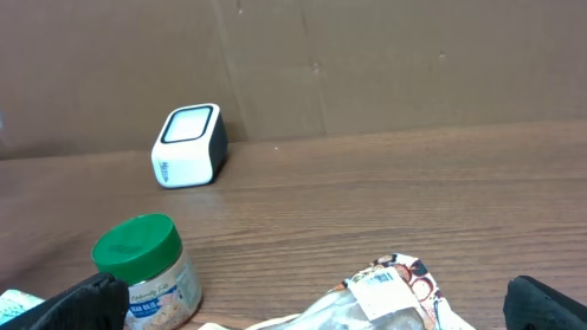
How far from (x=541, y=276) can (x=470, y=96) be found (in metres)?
0.321

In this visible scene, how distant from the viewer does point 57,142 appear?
855 mm

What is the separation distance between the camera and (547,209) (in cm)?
36.8

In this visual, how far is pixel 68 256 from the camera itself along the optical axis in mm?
486

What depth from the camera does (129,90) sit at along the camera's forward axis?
2.395 ft

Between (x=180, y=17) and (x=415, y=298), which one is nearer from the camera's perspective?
(x=415, y=298)

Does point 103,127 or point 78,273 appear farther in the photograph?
point 103,127

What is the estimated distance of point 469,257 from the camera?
0.337m

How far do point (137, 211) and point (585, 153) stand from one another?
58.8cm

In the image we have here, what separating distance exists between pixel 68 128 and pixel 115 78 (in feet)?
0.616

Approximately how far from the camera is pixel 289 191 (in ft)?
1.677

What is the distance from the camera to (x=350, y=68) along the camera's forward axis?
582 millimetres

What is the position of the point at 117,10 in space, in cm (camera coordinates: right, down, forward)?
(-29.2, -26.0, 65.5)

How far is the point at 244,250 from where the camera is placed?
1.380ft

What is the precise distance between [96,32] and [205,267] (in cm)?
50.9

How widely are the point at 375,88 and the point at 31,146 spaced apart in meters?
0.767

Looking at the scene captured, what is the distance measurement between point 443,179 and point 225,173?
0.321 meters

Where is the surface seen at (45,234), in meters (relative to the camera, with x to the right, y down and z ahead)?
(-0.333, 0.094, 0.545)

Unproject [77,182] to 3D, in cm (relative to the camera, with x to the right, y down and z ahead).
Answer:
(-37.2, 3.0, 69.3)

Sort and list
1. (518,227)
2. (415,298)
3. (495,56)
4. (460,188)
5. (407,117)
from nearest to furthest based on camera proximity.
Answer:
(415,298), (518,227), (460,188), (495,56), (407,117)

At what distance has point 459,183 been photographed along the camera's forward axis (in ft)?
1.446

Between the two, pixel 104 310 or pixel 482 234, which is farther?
pixel 482 234

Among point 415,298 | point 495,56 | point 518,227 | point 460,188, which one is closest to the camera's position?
point 415,298
